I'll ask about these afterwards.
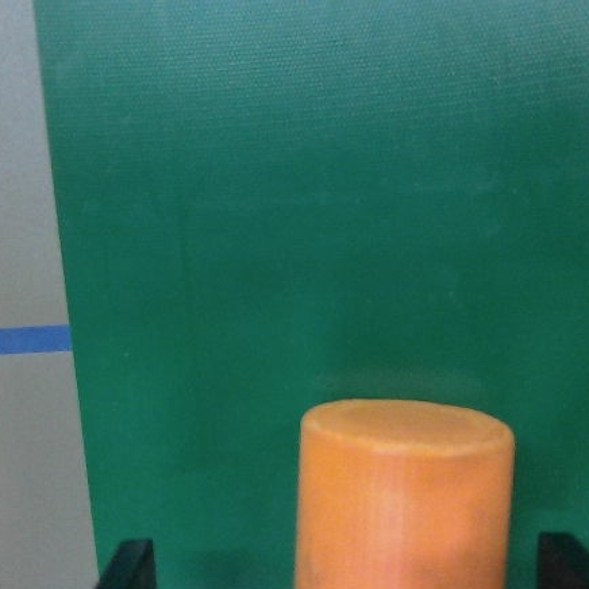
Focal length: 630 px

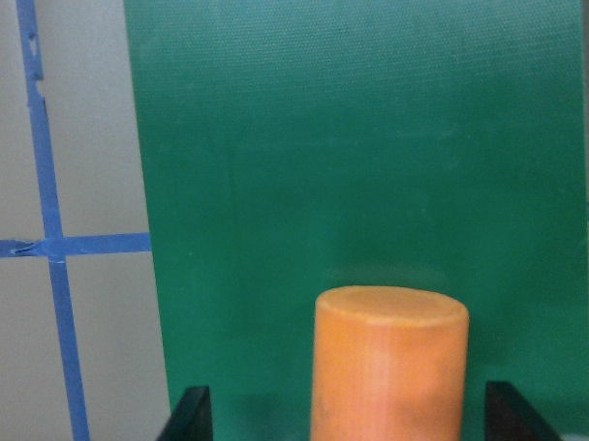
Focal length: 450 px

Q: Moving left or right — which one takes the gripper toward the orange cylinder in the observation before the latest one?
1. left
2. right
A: 2
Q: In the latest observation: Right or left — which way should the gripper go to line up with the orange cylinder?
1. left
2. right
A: 2
